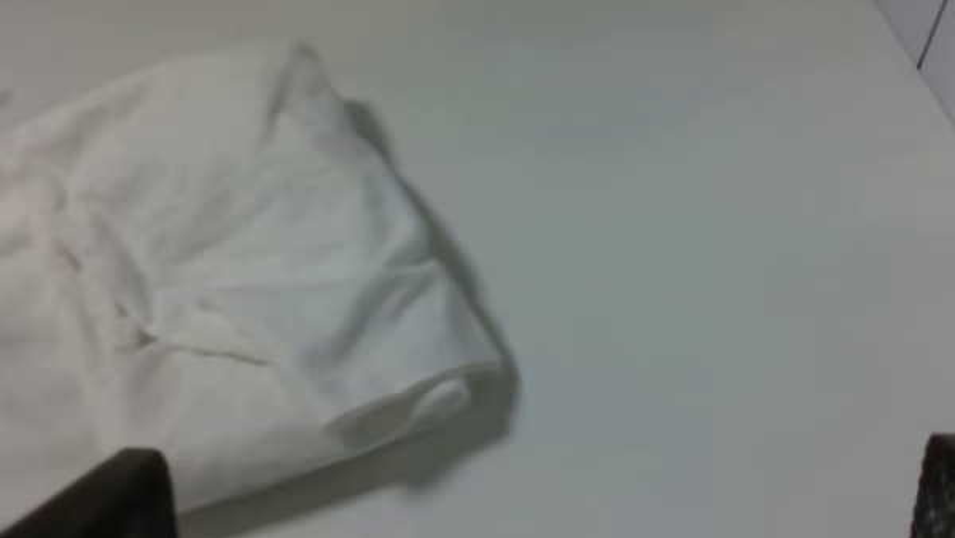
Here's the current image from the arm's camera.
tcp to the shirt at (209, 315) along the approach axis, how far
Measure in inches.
12.2 inches

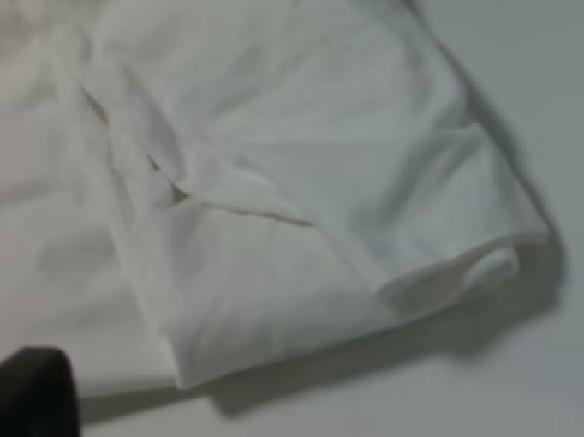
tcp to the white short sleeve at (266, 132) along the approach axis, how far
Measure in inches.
14.0 inches

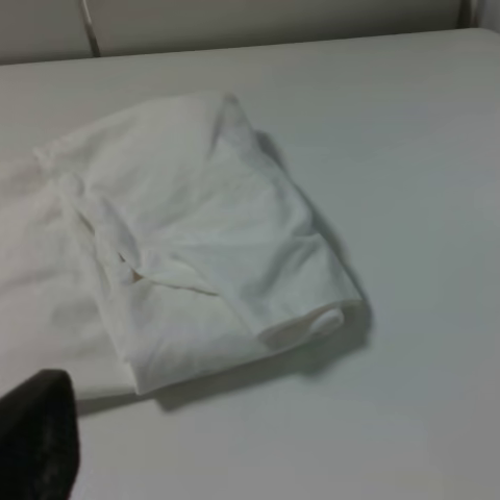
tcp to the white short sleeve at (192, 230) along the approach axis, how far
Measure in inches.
14.1 inches

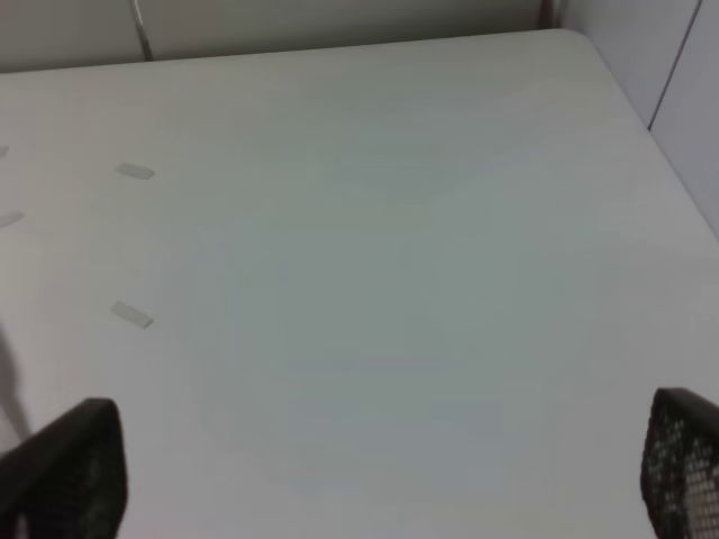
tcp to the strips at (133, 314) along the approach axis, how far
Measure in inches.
12.5 inches

